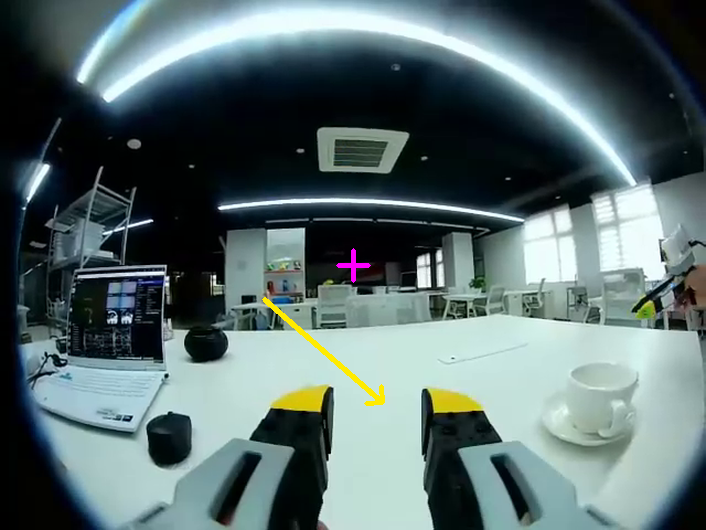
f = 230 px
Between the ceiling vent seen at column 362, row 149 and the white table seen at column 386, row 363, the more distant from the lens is the ceiling vent.
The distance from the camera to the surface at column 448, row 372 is 45 centimetres.
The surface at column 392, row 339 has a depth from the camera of 82 centimetres.
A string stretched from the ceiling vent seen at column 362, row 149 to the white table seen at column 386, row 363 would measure 246 centimetres.
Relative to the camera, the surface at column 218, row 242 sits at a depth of 472 centimetres.
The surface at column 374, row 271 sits 547 centimetres from the camera.
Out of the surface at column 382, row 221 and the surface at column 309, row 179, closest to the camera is the surface at column 309, row 179.
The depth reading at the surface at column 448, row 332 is 87 centimetres.
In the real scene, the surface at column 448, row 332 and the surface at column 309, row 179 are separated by 309 centimetres, point to point.
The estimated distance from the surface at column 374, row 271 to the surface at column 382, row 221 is 119 centimetres.
